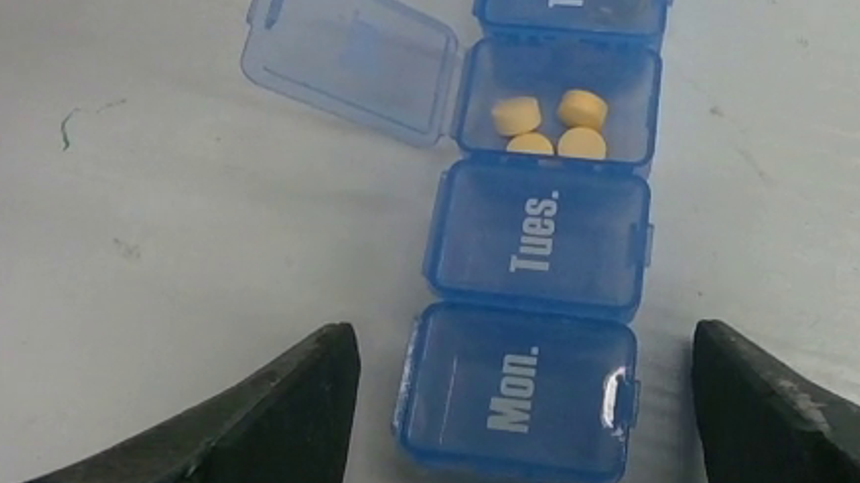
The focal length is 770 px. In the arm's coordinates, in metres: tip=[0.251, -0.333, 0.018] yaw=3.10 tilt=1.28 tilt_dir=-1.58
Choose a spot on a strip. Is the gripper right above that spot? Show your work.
Strip: at (553, 231)
Where the gripper would land: (522, 338)
Gap right in the picture ~ 0.007 m
Gap up in the picture ~ 0.013 m
Picture right, in the arm's axes = (cos(yaw), sin(yaw)) = (cos(3.10), sin(3.10)) = (-0.999, 0.042)
Picture up, in the arm's axes = (-sin(yaw), cos(yaw)) = (-0.042, -0.999)
Move = gap right * picture right + gap up * picture up = 0.007 * (-0.999, 0.042) + 0.013 * (-0.042, -0.999) = (-0.008, -0.013) m
Target = tip + move = (0.251, -0.333) + (-0.008, -0.013) = (0.243, -0.346) m
Length of the move = sqrt((-0.008)**2 + (-0.013)**2) = 0.015 m
Lined up (within 0.02 m)? 0.015 < 0.02, so yes
